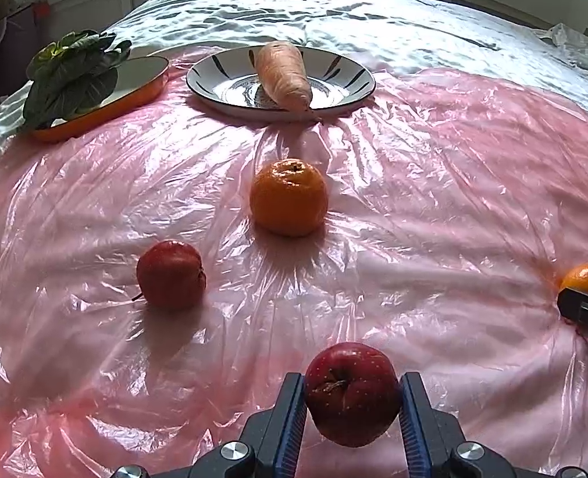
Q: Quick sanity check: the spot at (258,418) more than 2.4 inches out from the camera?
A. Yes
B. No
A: A. Yes
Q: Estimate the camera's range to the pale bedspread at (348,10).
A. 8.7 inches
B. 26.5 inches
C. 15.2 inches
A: B. 26.5 inches
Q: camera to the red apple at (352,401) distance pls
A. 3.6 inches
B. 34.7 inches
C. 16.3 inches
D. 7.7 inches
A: A. 3.6 inches
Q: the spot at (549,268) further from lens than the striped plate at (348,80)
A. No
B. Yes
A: A. No
